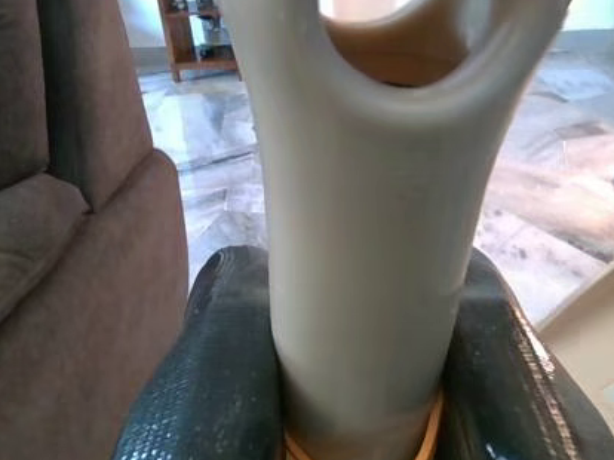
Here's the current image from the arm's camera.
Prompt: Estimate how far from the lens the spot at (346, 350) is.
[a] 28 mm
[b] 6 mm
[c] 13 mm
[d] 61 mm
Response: [d]

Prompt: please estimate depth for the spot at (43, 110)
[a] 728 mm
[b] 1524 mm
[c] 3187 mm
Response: [a]

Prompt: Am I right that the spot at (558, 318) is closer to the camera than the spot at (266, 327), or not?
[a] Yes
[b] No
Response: [b]

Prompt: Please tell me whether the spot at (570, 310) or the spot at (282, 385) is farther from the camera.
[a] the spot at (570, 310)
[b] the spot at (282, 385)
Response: [a]

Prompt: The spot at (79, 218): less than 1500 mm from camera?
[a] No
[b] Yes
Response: [b]

